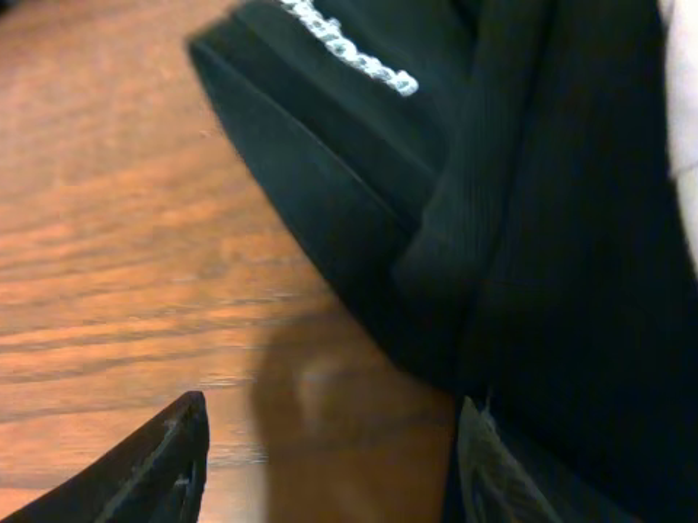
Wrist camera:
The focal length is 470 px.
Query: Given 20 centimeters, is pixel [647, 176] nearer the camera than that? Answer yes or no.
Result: Yes
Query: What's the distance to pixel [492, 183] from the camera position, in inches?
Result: 4.2 inches
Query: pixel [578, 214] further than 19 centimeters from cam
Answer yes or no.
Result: No
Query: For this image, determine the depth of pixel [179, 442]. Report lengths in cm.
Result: 8.1 centimeters
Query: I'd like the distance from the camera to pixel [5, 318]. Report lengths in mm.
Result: 134 millimeters
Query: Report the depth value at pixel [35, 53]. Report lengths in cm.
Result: 15.8 centimeters
